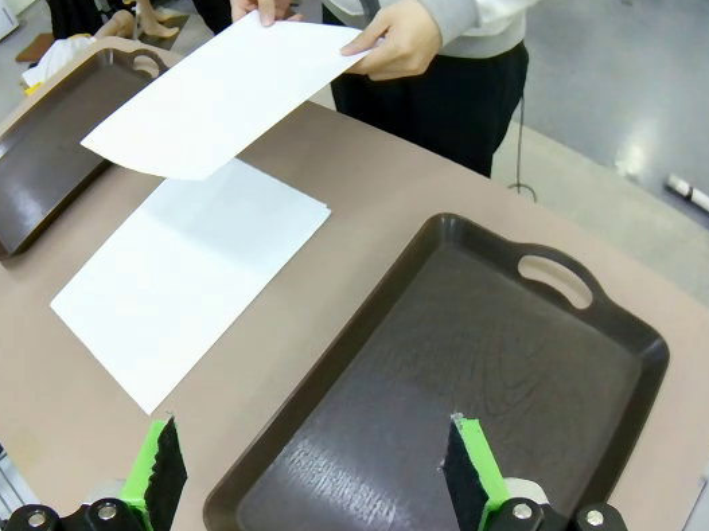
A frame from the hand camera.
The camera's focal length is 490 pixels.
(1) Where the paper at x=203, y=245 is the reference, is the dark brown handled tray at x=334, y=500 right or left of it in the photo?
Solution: Right.
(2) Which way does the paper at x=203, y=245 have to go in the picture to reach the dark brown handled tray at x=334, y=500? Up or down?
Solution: Down.
